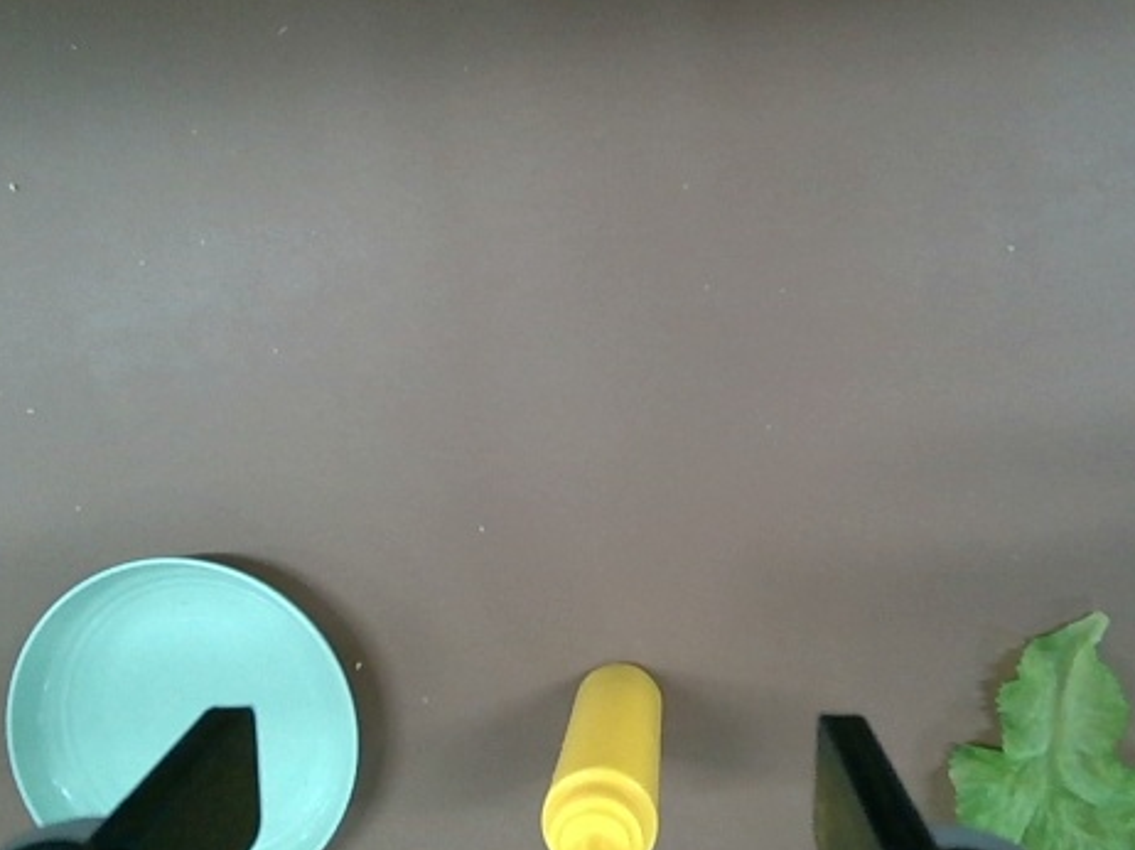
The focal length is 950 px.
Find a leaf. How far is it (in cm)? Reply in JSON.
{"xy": [1057, 792], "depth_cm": 49.9}
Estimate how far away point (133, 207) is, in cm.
52.3
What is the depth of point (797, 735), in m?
0.52
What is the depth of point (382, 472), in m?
0.52
